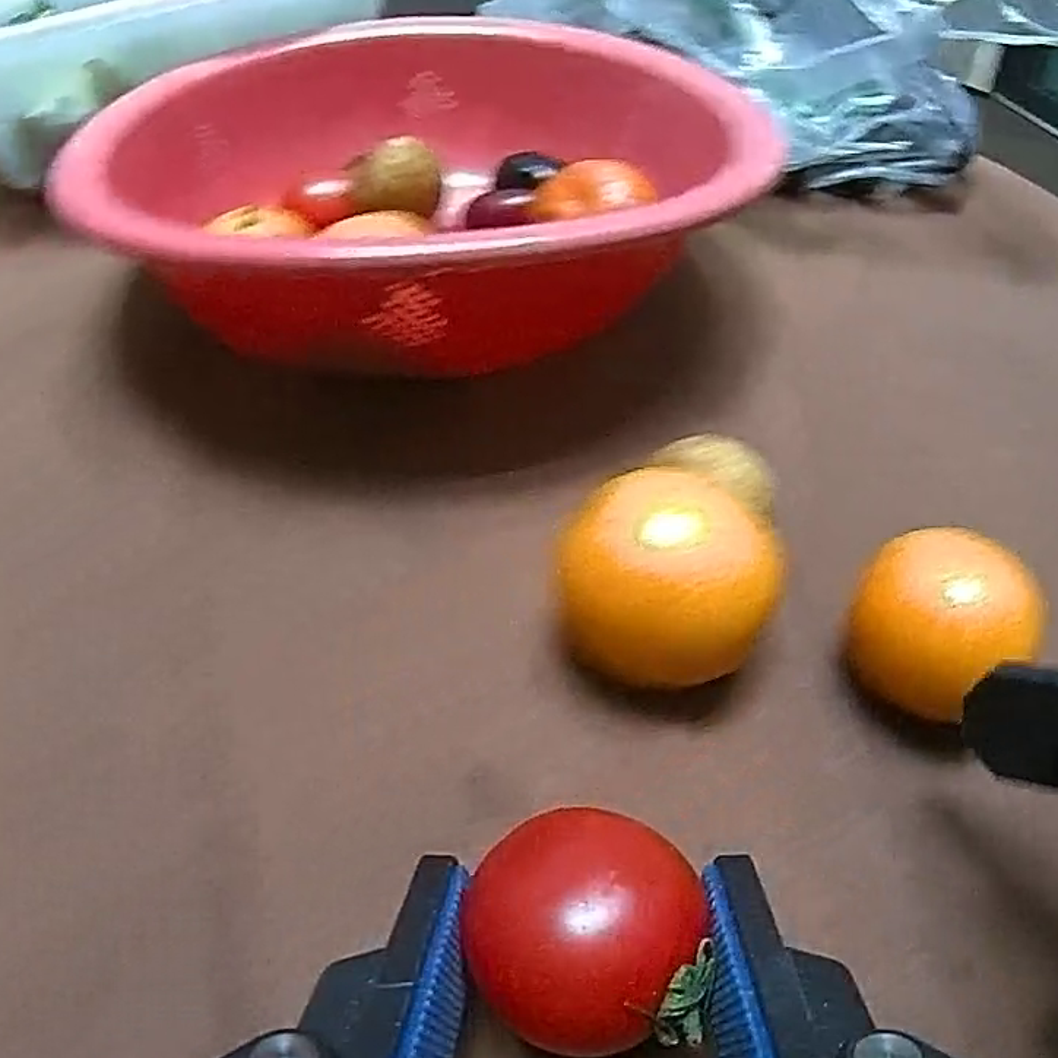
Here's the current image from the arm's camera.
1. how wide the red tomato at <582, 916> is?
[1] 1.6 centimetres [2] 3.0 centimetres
[2]
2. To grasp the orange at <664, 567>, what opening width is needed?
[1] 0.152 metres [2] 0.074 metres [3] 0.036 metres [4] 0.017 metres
[3]
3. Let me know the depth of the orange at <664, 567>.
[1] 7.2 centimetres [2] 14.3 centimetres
[2]
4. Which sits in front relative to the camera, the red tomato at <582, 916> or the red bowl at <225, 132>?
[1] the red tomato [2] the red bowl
[1]
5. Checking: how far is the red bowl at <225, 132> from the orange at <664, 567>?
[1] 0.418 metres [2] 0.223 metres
[2]
